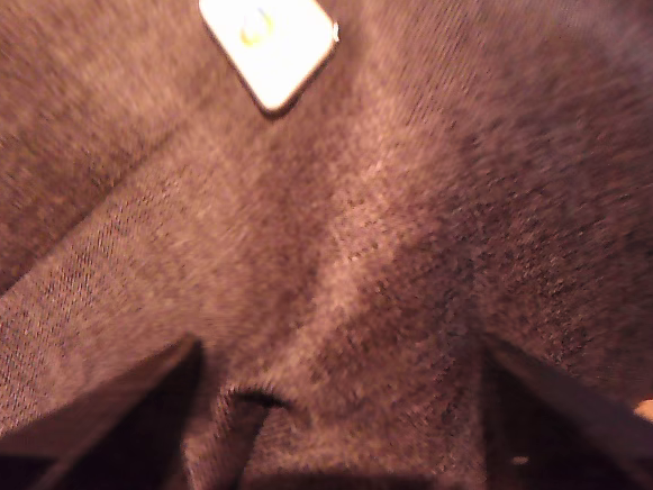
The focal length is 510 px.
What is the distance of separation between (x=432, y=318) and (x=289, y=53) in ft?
0.267

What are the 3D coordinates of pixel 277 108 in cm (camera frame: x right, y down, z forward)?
(-1.4, -3.8, 14.1)

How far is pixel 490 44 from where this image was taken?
137 mm

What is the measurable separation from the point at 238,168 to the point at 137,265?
0.134 feet

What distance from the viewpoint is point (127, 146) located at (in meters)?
0.154

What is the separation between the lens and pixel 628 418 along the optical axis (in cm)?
8.8

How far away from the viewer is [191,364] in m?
0.123

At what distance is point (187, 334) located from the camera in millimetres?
141

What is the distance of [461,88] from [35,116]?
0.125 meters

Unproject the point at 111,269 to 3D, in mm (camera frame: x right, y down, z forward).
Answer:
(-62, 7, 149)

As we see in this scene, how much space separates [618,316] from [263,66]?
0.114 m

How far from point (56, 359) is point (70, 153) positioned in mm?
61

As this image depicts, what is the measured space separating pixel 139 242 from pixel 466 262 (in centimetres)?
9.2

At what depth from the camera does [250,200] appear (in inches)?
5.63

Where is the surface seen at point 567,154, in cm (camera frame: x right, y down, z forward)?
(6.3, -2.4, 13.3)

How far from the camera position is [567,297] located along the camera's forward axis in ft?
0.428

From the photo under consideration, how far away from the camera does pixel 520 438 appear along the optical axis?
0.363 feet

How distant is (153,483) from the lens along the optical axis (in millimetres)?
106
